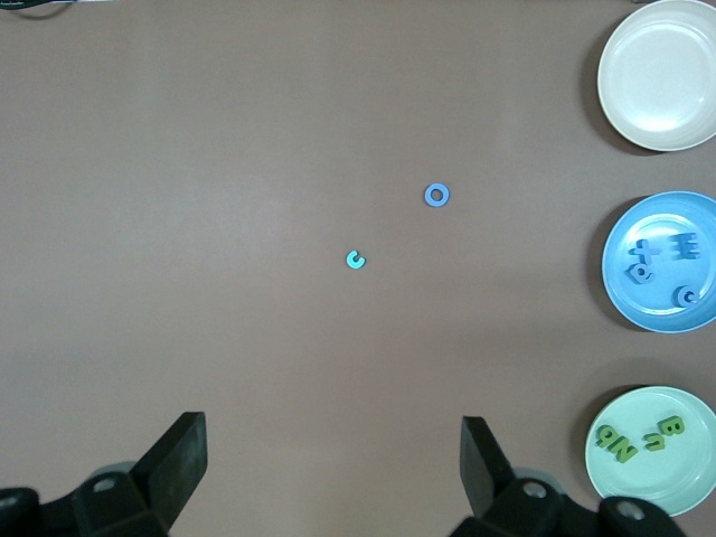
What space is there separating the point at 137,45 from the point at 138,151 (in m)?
0.151

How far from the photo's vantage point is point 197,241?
63.8 cm

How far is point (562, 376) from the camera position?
0.639 m

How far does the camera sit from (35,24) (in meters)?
0.621

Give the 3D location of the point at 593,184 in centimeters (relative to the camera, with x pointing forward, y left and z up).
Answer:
(61.6, -33.2, 12.8)

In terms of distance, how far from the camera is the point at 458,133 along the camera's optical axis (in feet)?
2.022

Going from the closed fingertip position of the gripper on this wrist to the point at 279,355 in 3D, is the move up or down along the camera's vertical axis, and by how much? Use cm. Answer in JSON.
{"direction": "down", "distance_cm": 6.0}

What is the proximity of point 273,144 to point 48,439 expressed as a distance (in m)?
0.572

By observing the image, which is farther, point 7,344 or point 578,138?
point 7,344

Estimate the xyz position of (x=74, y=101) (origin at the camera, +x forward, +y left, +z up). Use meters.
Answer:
(0.628, 0.419, 0.251)

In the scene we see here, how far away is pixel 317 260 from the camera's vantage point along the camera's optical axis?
2.085 ft

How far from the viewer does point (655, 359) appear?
2.077 feet

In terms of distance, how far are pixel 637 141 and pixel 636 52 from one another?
0.126 metres

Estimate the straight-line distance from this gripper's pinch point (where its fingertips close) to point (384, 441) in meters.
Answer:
0.527

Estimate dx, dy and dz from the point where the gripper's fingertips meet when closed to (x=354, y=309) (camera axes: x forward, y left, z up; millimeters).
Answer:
(475, 1, 9)

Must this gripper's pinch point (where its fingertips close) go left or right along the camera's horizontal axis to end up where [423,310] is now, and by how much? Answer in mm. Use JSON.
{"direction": "right", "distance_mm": 101}

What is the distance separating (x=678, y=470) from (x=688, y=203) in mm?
393

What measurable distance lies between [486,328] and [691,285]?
0.299m

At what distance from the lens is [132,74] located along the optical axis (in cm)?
62.2

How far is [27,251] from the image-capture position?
64.6 centimetres

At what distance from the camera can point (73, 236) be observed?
0.642 meters

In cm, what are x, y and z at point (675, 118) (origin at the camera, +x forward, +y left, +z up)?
(60.3, -44.0, 21.8)

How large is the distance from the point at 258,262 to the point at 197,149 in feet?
0.612
